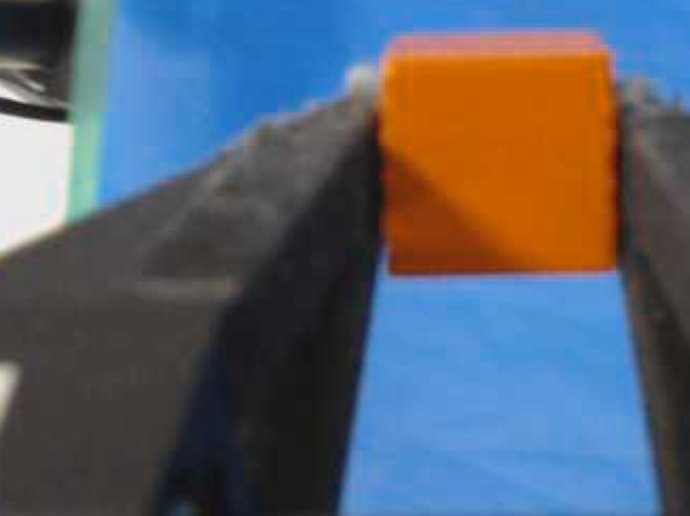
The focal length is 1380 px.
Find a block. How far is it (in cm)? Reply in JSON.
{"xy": [498, 123], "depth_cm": 13.2}
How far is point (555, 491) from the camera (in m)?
0.39
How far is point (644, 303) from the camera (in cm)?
13.2
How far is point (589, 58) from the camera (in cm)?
13.1
